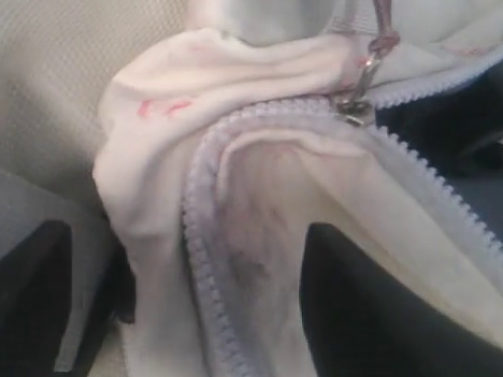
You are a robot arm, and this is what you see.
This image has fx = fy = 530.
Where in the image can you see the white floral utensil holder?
I don't see the white floral utensil holder anywhere in the frame.
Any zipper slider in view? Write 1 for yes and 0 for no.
1
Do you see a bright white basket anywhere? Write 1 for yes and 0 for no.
0
